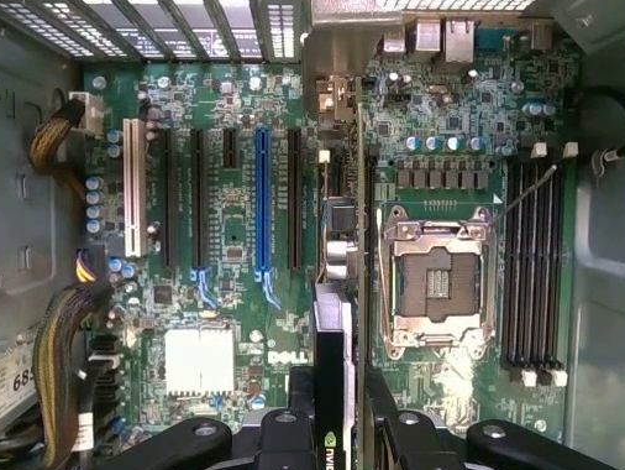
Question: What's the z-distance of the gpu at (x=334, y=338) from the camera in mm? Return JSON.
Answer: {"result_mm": 143}

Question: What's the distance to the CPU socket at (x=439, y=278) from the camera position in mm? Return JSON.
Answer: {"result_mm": 323}

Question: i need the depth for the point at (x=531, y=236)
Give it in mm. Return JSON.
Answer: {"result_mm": 324}

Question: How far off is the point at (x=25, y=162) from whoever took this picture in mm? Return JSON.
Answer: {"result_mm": 256}

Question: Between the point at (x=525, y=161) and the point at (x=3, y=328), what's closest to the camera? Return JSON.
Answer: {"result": "point at (x=3, y=328)"}

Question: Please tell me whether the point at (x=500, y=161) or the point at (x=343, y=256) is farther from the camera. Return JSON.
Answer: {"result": "point at (x=500, y=161)"}

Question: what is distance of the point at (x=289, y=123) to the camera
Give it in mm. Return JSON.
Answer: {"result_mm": 312}

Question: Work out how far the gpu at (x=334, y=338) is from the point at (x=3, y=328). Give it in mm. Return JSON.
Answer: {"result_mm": 187}

